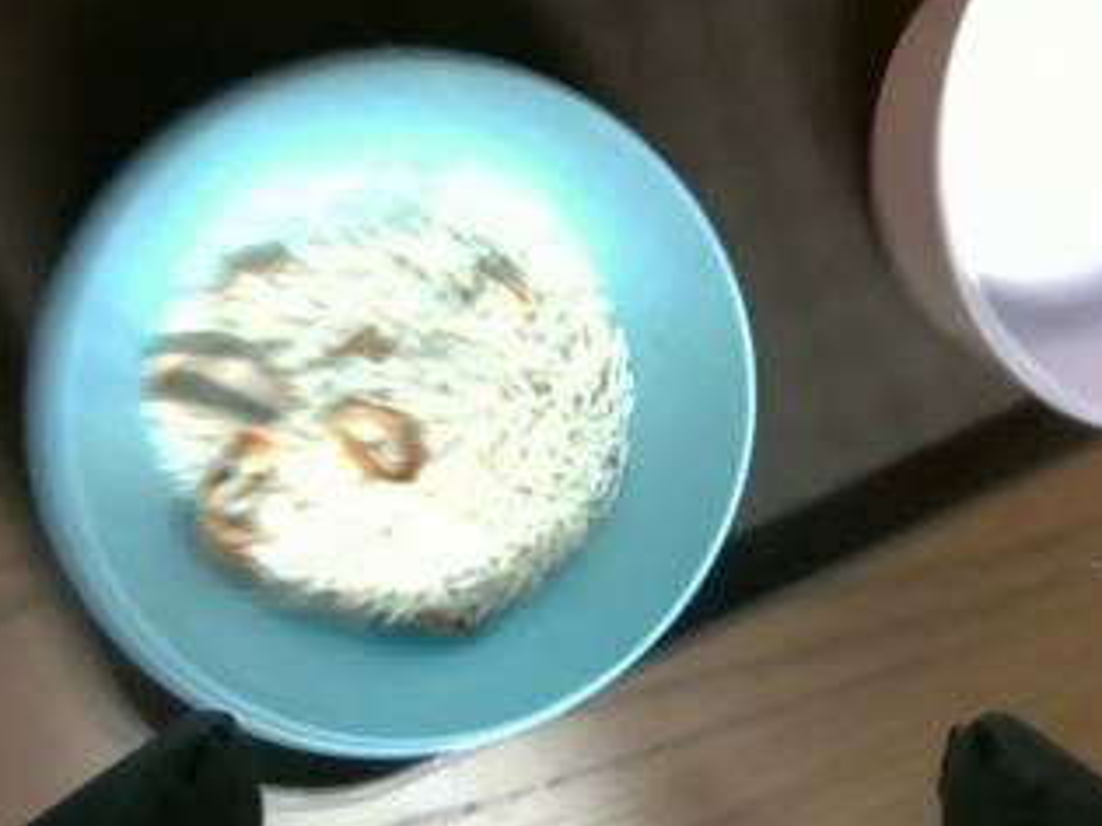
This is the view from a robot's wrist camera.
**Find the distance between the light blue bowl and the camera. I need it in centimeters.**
Approximately 21.5 cm.

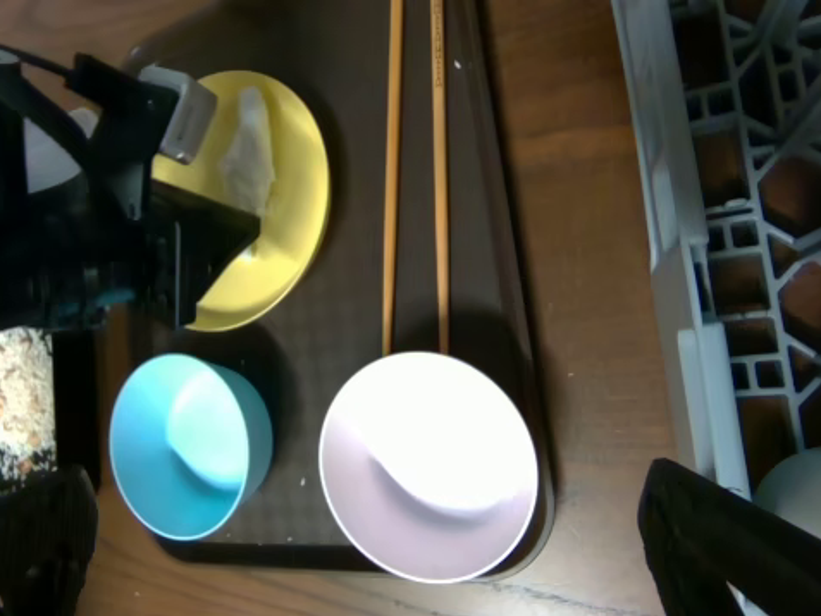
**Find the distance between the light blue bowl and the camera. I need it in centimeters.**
Approximately 41.5 cm.

